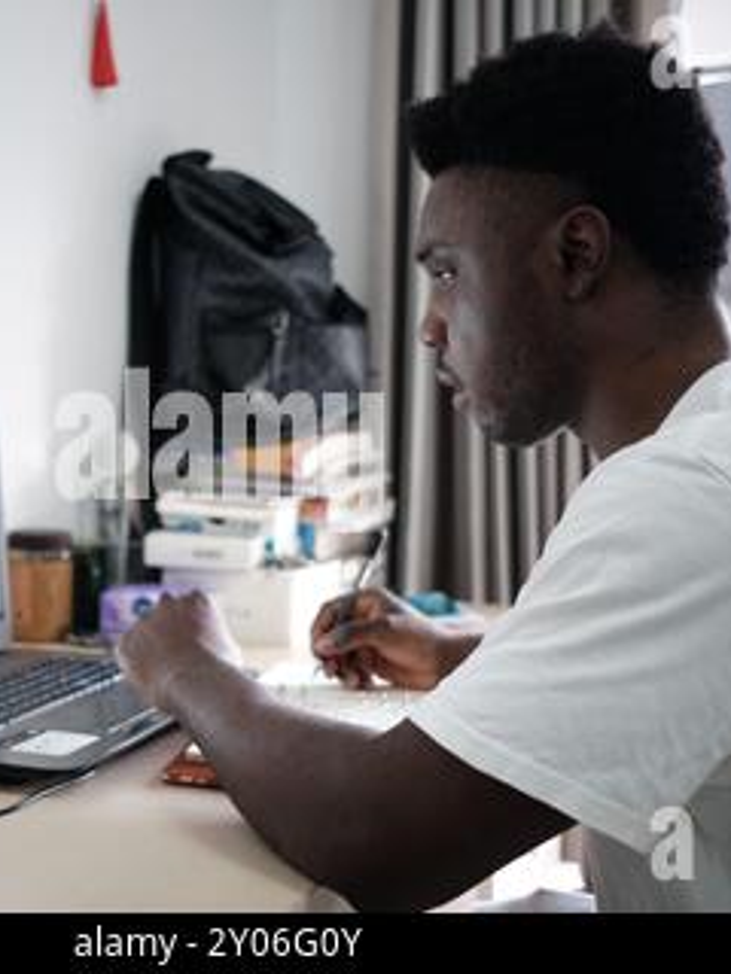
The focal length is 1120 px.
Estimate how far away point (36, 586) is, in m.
1.469
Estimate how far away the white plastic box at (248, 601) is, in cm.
156.2
